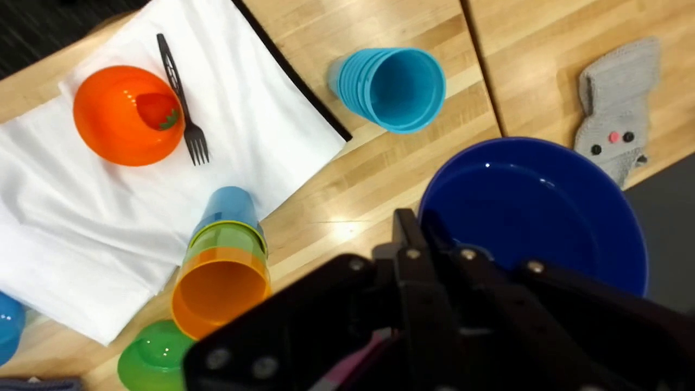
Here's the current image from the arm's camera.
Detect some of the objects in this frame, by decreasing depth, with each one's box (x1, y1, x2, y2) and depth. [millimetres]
- gray knitted sock: [574, 37, 660, 186], 643 mm
- green bowl: [117, 320, 194, 391], 617 mm
- white cloth: [0, 0, 345, 344], 531 mm
- black plastic fork: [157, 33, 210, 166], 526 mm
- blue cup: [190, 186, 268, 254], 501 mm
- orange bowl: [73, 66, 185, 166], 497 mm
- blue cup: [328, 48, 446, 134], 424 mm
- green cup: [184, 222, 267, 264], 406 mm
- orange cup: [171, 247, 271, 340], 402 mm
- blue bowl: [419, 138, 648, 296], 209 mm

